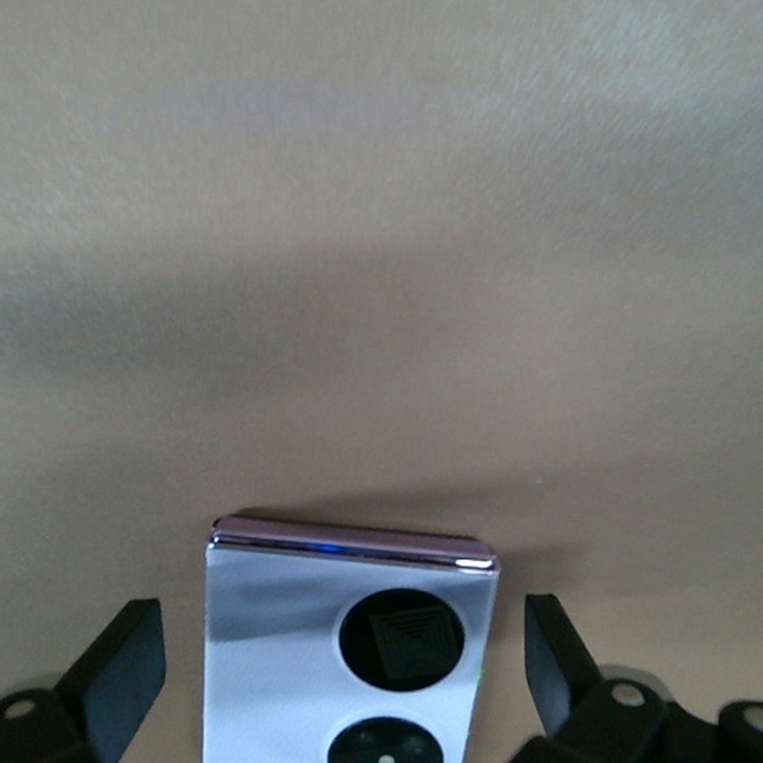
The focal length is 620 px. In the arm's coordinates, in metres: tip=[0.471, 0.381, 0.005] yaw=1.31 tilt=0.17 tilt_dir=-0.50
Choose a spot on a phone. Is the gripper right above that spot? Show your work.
Phone: pixel (347, 631)
Where the gripper would land: (344, 607)
Error right in the image ≈ 0.002 m
Error up in the image ≈ 0.001 m
Image right, in the arm's axes = (cos(yaw), sin(yaw)) = (cos(1.31), sin(1.31)) = (0.258, 0.966)
Image up, in the arm's axes = (-sin(yaw), cos(yaw)) = (-0.966, 0.258)
Move = error right × image right + error up × image up = 0.002 × (0.258, 0.966) + 0.001 × (-0.966, 0.258) = (0.000, 0.002) m
Goal = tip + move = (0.471, 0.381) + (0.000, 0.002) = (0.471, 0.383) m
Length of the move = √(0.000² + 0.002²) = 0.002 m
Lined up (within 0.02 m)? 0.002 < 0.02, so yes
